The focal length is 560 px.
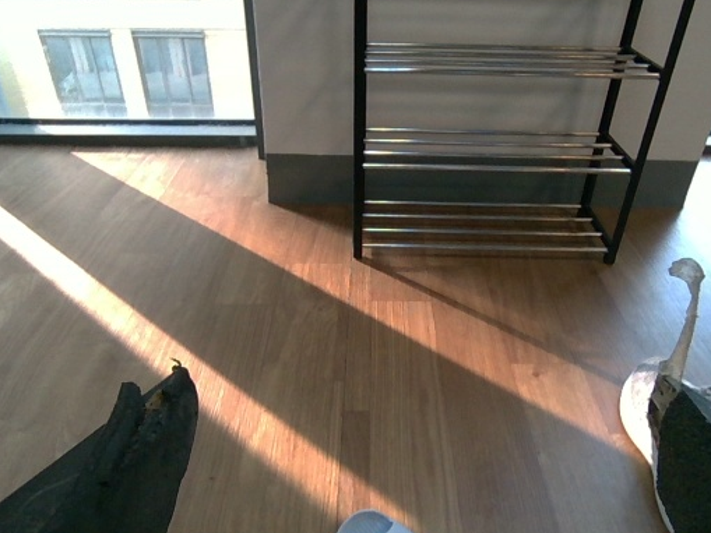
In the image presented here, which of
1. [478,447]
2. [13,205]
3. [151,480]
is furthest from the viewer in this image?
[13,205]

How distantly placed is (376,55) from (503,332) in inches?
22.97

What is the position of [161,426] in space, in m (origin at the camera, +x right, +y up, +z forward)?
(-0.030, -0.024, 0.085)

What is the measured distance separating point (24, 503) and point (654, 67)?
118.1 cm

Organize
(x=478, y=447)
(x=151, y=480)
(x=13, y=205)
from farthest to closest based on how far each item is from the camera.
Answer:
(x=13, y=205)
(x=478, y=447)
(x=151, y=480)

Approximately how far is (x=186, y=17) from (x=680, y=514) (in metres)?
1.671

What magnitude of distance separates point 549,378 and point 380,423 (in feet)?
0.835

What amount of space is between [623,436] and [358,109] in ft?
2.099

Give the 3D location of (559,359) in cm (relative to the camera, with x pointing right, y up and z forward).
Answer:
(30.3, -13.8, 81.7)

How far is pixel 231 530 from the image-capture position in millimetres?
609

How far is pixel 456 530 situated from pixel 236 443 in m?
0.285

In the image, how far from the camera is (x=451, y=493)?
2.117 feet

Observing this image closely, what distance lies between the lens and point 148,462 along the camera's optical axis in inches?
3.22

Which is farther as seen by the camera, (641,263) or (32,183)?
(32,183)

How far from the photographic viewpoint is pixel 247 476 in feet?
2.174

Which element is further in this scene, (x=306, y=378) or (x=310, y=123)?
(x=310, y=123)

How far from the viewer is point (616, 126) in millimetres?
1171

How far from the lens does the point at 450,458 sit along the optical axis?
0.683 meters

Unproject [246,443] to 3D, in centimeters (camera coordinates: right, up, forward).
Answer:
(-13.7, -22.2, 70.1)

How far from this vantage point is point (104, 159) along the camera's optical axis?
147.7 cm

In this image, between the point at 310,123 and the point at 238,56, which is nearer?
the point at 310,123

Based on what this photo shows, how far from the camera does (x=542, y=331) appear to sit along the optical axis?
0.867 metres

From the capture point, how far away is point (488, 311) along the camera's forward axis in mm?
907
